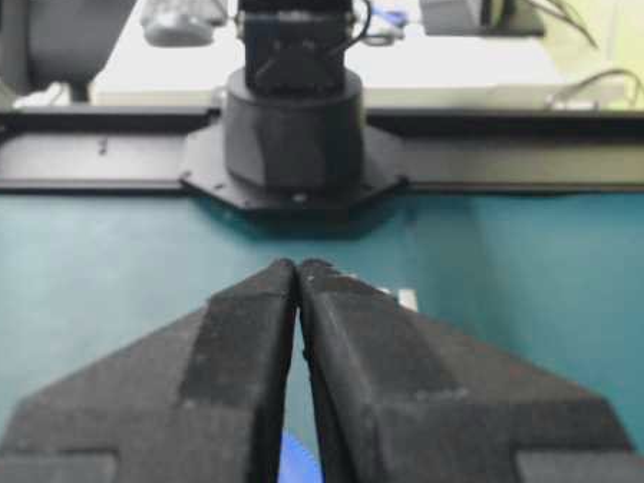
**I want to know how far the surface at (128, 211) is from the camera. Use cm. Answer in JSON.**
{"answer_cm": 75.7}

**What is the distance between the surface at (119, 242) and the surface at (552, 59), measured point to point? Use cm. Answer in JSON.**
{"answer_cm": 69.9}

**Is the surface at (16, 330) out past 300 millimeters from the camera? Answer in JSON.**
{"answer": true}

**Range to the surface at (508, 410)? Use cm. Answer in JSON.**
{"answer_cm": 9.3}

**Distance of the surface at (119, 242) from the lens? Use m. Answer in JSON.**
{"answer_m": 0.712}

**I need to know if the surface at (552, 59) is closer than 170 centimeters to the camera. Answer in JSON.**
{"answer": true}

